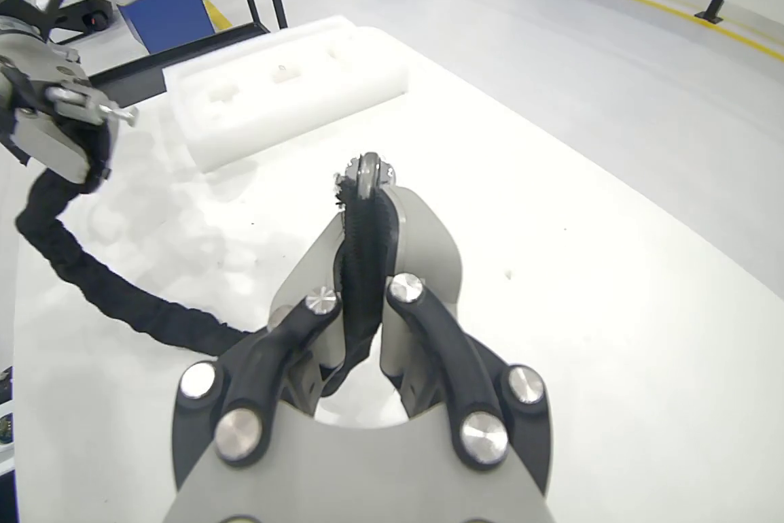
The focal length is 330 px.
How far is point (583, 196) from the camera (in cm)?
33.3
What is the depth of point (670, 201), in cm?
102.7
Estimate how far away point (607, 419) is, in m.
0.216
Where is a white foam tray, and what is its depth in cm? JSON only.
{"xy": [289, 83], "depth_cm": 44.2}
